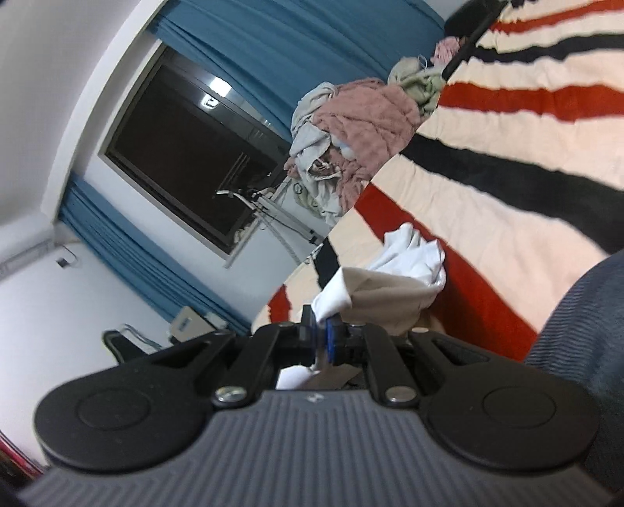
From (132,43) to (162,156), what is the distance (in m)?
0.942

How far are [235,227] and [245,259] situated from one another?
259 millimetres

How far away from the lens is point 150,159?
1.930 m

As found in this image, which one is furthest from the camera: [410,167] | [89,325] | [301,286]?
[89,325]

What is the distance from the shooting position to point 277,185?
1.976 m

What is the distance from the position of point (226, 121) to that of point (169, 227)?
35.72 inches

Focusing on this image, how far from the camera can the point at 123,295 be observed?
1912 millimetres

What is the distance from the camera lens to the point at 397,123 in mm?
1214

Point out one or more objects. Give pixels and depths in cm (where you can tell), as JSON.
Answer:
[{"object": "blanket", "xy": [507, 195], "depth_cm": 33.9}, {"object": "shirt", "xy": [390, 289]}]

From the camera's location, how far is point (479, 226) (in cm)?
36.3

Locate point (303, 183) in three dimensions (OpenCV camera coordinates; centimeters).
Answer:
(-7.3, -31.8, 153.5)

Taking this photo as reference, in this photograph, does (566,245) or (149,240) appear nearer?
(566,245)

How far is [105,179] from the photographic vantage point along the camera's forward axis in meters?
1.840

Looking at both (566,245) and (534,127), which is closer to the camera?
(566,245)

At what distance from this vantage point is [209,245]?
207.6 cm

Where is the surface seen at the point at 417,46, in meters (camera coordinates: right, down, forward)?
(0.692, -1.358, 1.581)

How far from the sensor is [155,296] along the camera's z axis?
2.022 m

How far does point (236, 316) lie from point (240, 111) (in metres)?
1.557
